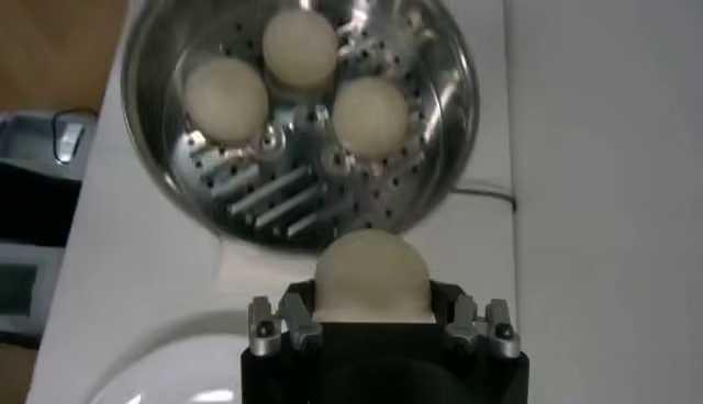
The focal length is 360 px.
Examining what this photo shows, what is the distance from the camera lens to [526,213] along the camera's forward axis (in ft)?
1.697

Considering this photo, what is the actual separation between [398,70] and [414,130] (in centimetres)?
6.9

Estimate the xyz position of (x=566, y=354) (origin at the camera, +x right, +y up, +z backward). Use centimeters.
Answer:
(24.5, -17.5, -41.5)

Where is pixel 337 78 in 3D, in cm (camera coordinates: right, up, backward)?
(-1.9, 13.1, -37.8)

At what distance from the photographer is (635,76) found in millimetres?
366

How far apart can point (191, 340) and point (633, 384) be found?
457mm

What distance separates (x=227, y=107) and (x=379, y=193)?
16.2 cm

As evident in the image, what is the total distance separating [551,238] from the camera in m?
0.461

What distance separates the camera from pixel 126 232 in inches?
17.91

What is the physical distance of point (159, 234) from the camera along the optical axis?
0.460 m

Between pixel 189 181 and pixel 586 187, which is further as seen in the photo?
pixel 586 187

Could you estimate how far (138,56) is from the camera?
0.952 feet

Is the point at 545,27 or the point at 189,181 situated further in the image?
the point at 545,27

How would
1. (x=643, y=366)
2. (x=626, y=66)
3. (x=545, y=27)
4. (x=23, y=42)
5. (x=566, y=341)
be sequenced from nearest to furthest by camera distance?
(x=643, y=366)
(x=626, y=66)
(x=566, y=341)
(x=545, y=27)
(x=23, y=42)

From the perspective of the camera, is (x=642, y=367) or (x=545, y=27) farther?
(x=545, y=27)

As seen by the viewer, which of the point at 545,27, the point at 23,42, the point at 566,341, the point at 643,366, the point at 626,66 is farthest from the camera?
the point at 23,42

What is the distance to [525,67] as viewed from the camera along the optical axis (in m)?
0.560

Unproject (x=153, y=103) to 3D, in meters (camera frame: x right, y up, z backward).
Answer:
(-0.183, 0.090, -0.322)

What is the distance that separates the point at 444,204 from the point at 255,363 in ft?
1.412

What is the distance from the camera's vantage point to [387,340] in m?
0.153

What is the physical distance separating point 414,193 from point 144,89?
262mm

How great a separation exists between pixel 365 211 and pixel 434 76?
0.503 feet

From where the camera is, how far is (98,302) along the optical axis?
1.419 feet
